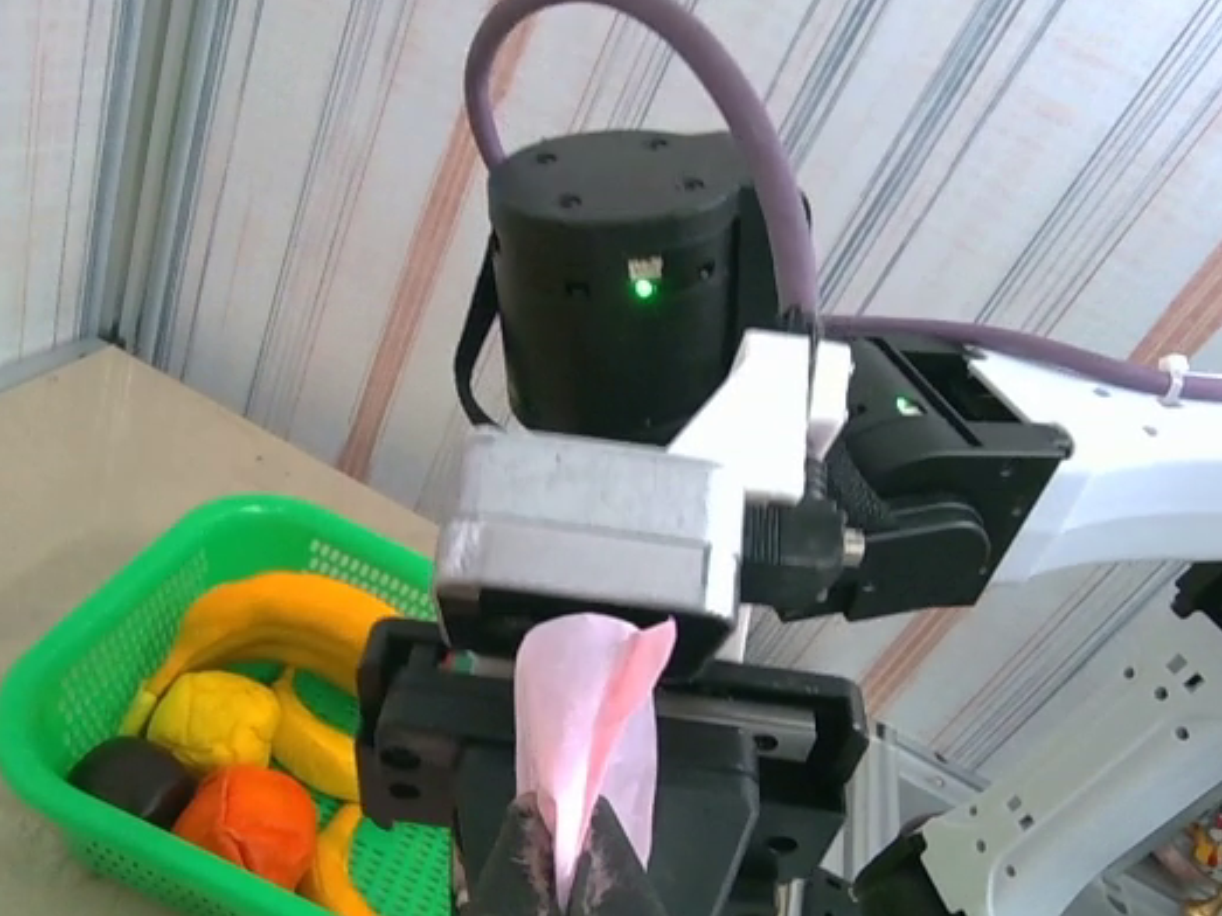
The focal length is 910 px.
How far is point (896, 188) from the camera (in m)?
0.64
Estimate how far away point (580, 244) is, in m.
0.19
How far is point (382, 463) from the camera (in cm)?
86.4
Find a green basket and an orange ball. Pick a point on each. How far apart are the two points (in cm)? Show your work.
Green basket: pixel (68, 690), depth ≈ 44.9 cm
Orange ball: pixel (251, 814), depth ≈ 44.0 cm
Difference in the image plane ≈ 11.0 cm
Depth difference = 44.9 - 44.0 = 0.9 cm
Straight-line distance = √(difference in the image plane² + depth difference²) = √(11.0² + 0.9²) = 11.0 cm
